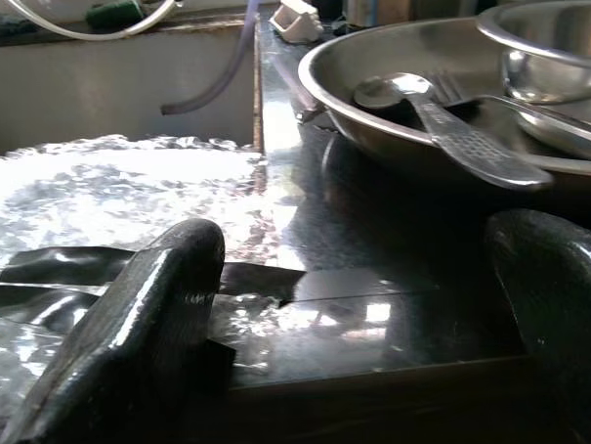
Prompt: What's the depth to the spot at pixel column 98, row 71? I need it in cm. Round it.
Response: 49 cm.

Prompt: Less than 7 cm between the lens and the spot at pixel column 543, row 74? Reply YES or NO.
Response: NO

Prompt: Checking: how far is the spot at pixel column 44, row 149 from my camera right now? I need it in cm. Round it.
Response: 13 cm.

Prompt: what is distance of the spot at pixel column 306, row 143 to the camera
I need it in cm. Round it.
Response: The depth is 19 cm.

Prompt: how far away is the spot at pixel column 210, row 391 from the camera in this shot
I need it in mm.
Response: The spot at pixel column 210, row 391 sits about 87 mm away.

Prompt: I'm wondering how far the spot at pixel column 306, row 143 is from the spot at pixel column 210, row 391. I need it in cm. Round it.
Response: That's roughly 13 cm.

